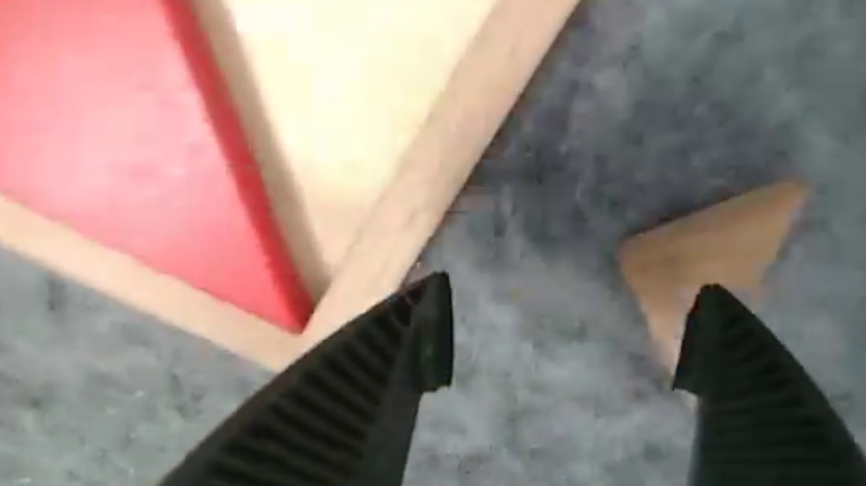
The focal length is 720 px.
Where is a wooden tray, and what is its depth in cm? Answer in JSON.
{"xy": [382, 12], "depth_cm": 11.5}
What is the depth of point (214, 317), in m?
0.127
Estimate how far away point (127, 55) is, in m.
0.111
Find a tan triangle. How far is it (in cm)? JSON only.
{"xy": [725, 245], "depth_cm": 12.4}
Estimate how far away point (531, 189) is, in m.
0.128
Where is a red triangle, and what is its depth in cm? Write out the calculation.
Position in the image: (110, 127)
Opposite edges: (22, 203), (237, 120)
Span in pixels = sqrt((237 - 22)**2 + (203 - 120)**2) = 230 px
Physical span ~ 3.8 cm
Distance = focal length * physical span / span in pixels = 720 * 3.8 / 230 = 11.9 cm
